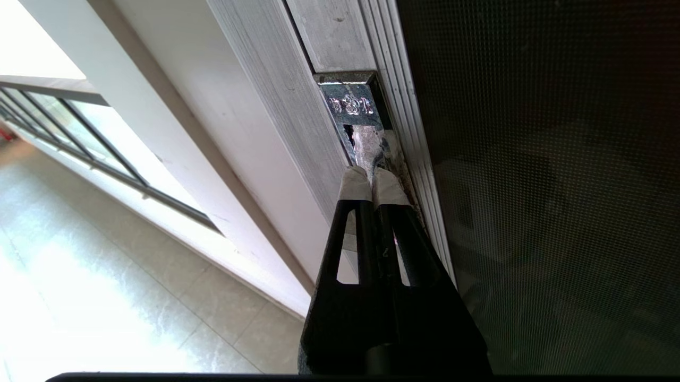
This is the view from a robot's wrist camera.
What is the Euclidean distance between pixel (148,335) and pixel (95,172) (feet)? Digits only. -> 5.1
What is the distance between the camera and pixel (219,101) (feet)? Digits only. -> 2.0
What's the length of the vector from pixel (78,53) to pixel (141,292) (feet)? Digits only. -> 6.3
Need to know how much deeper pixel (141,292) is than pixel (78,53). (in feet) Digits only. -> 4.8
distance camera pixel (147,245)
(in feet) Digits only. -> 8.5
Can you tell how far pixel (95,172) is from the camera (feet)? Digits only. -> 9.2
